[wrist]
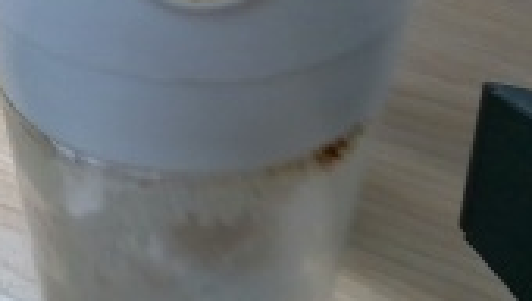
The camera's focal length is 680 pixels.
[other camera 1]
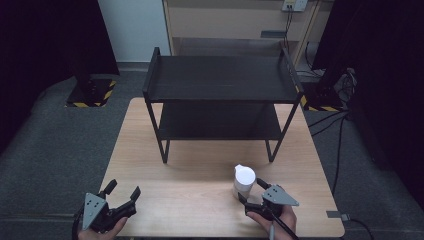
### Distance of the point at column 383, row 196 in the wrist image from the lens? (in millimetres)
204 mm.

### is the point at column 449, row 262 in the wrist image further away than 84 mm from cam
Yes.

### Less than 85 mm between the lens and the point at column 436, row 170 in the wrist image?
No.

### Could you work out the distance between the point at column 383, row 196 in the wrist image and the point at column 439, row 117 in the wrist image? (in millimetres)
40 mm.

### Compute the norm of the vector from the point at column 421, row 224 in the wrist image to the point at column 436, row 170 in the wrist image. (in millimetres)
20 mm.

